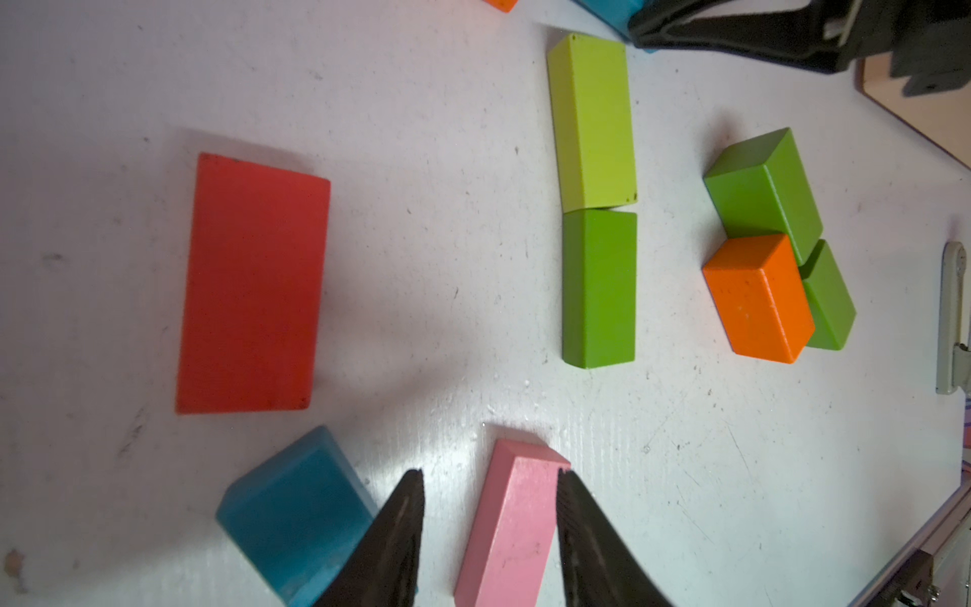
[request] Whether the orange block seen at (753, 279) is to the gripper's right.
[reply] yes
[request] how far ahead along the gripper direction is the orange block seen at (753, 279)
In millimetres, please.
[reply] 90 millimetres more.
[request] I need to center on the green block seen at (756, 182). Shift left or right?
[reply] right
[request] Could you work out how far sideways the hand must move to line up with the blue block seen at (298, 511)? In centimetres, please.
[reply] Just about 5.4 centimetres left.
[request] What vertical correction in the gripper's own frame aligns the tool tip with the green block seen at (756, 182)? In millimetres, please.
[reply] Shift 61 millimetres up.
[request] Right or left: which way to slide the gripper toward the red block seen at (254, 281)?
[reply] left
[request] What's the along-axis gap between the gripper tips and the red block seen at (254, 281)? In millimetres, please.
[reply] 20 millimetres or so.
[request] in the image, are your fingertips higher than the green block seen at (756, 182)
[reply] No.
